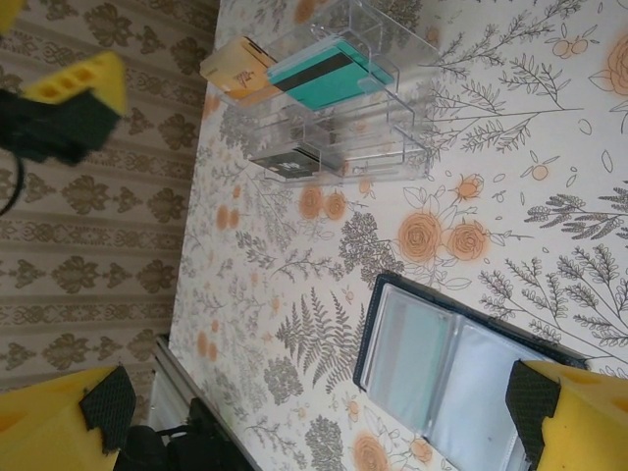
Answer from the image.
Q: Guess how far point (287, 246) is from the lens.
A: Roughly 44.6 cm from the viewpoint.
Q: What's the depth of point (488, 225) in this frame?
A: I'd say 26.2 cm.
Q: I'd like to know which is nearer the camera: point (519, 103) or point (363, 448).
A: Point (519, 103) is nearer.
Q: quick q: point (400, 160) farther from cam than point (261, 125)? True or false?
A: False.
